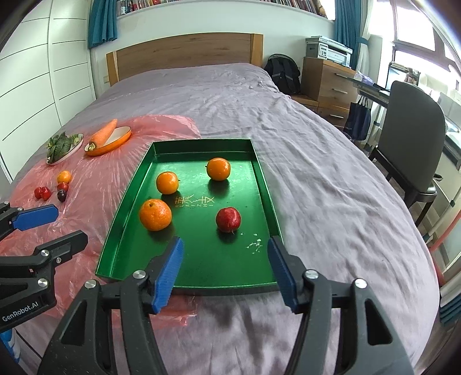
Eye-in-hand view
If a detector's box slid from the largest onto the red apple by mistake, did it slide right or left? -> Right
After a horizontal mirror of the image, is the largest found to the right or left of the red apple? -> Right
